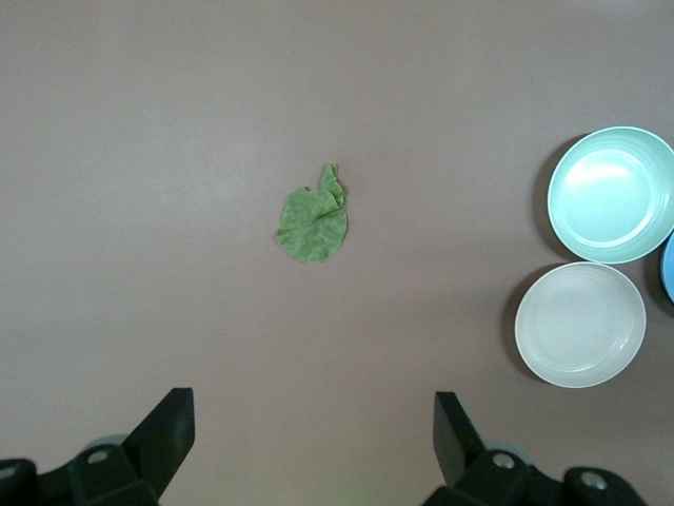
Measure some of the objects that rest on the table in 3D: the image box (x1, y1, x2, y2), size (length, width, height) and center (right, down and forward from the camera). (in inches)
1. green leaf: [276, 164, 348, 264]; [5.4, 4.2, 0.8]; [-1.1, -1.9, 24.2] in

